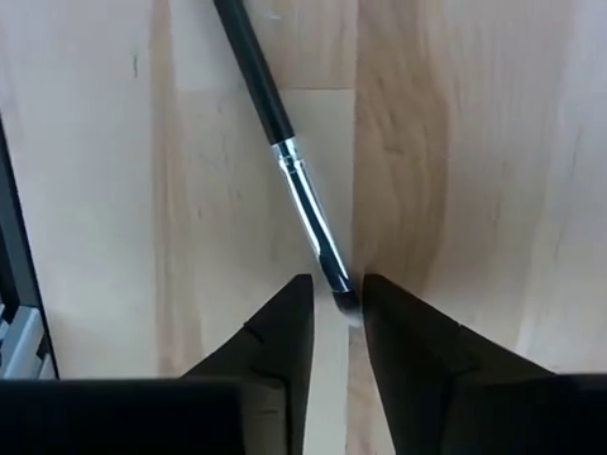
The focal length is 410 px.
<question>lateral offset of the thin paintbrush from the gripper fingers? A rough figure will do.</question>
<answer>left by 14 millimeters</answer>
